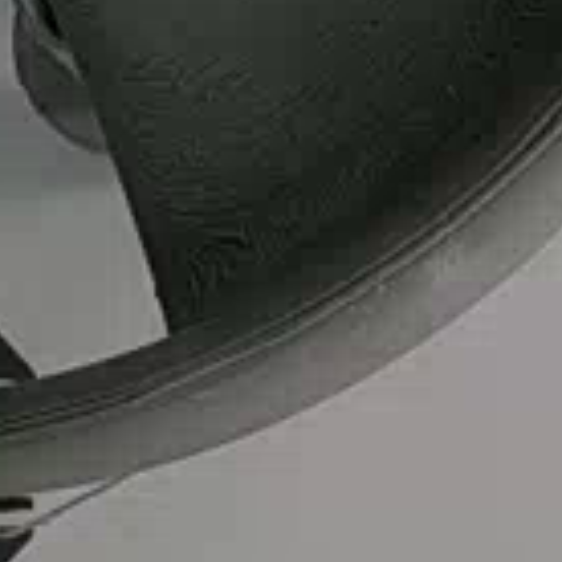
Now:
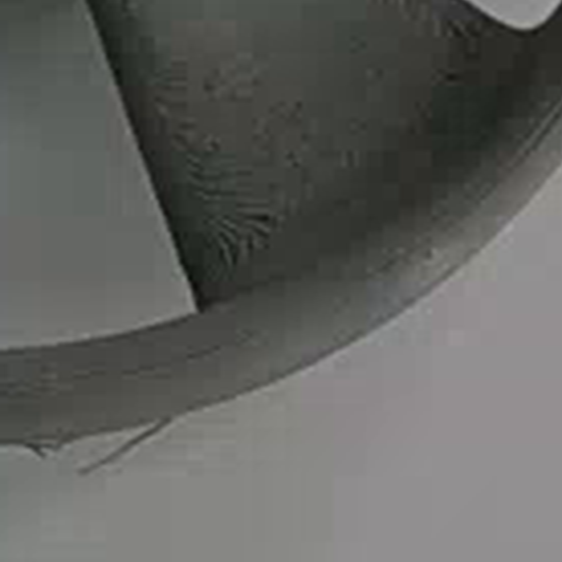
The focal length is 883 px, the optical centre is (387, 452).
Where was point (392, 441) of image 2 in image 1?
[303, 544]
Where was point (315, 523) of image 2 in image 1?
out of view
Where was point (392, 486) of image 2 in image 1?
out of view
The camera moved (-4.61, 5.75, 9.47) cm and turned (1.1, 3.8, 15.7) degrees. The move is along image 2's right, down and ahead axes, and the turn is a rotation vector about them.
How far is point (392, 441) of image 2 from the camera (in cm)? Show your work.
Match in image 1: (303, 544)
Lens distortion: small
Corrected for the turn = (303, 544) rotated by (-1.1, -3.8, -15.7) degrees = (275, 589)
Shift in y = 589 - 441 = 148 px
Pixels from centre = 589 - 452 = 137 px
Depth = (focal length * move down - pixels from centre * move ahead) / shift = (883 * 5.75 - 137 * 9.47) / 148 = (5077.25 - 1297.39) / 148 = 3779.86 / 148 = 25.5 cm
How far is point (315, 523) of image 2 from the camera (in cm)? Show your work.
Match in image 1: out of view, so can't triangulate
Estimated depth ~ 25.2 cm
